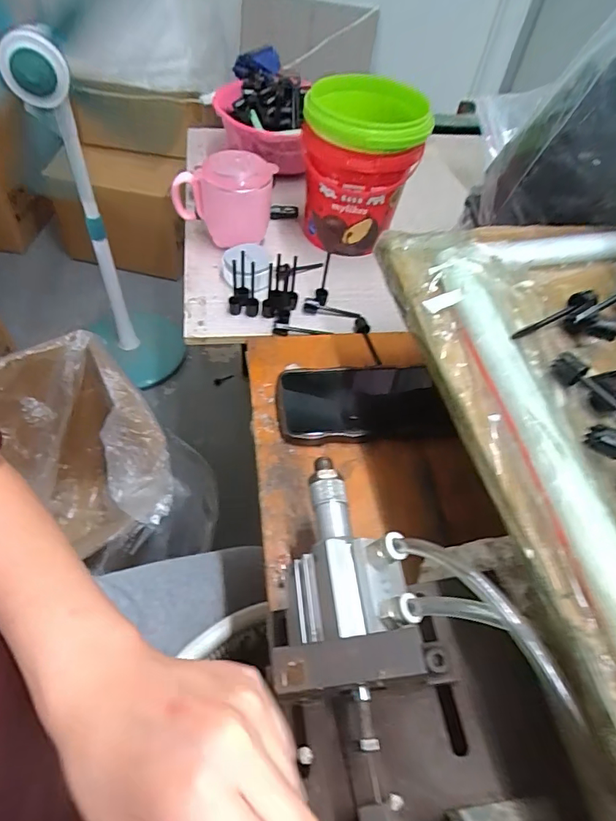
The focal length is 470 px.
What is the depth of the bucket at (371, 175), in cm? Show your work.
Edges: (364, 73), (364, 255)
Physical size ≈ 21.6 cm
Size in the image = 255 − 73 = 182 px
Depth = focal length × physical size ÷ size in the image = 470 × 21.6 ÷ 182 = 55.8 cm
